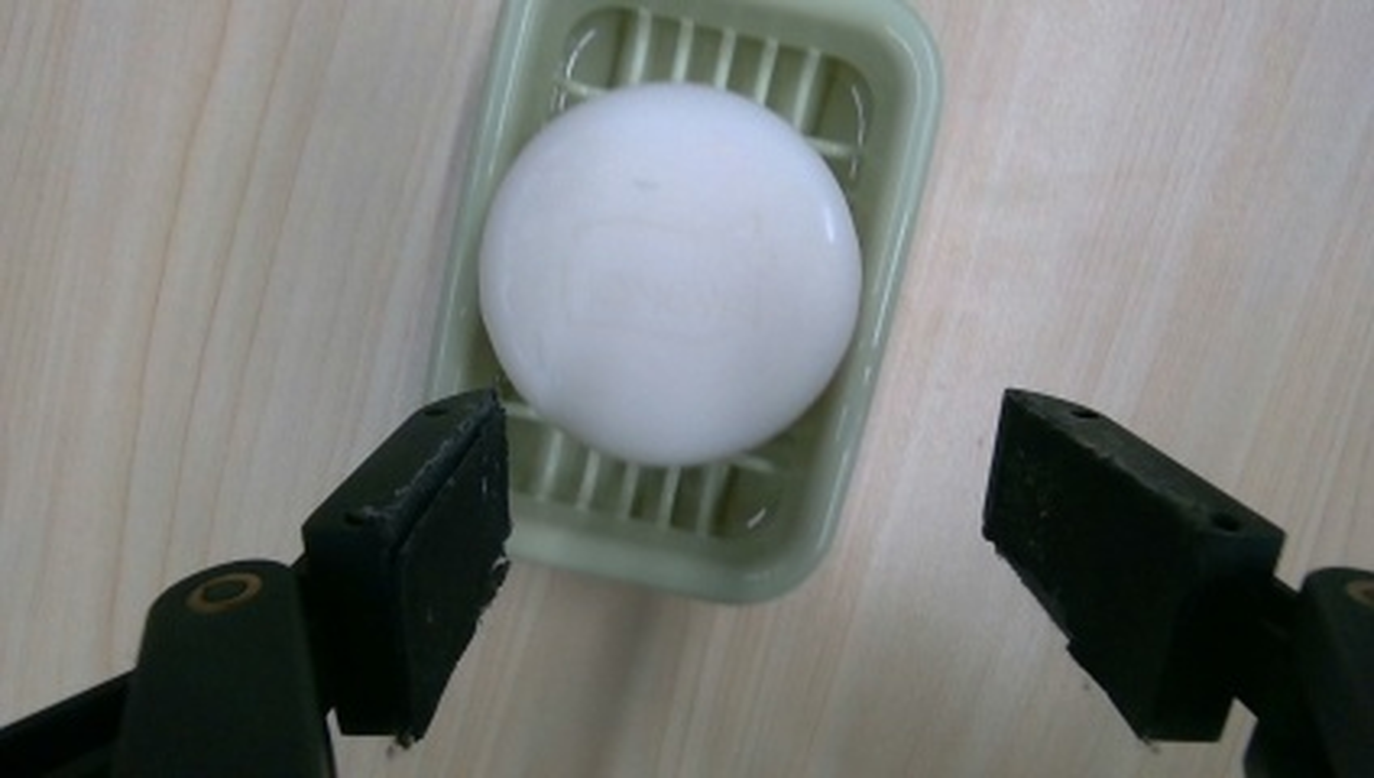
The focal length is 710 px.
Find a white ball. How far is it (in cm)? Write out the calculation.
Position in the image: (669, 244)
Opposite edges: (500, 188), (840, 358)
Span in the image = √((840 − 500)² + (358 − 188)²) = 380 px
Physical span ≈ 6.6 cm
Distance = focal length × physical span ÷ span in the image = 710 × 6.6 ÷ 380 = 12.3 cm
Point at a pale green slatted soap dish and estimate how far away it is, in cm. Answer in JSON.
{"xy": [623, 539], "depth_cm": 14.4}
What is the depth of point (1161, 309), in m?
0.167
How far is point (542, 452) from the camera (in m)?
0.154
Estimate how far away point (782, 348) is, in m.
0.121
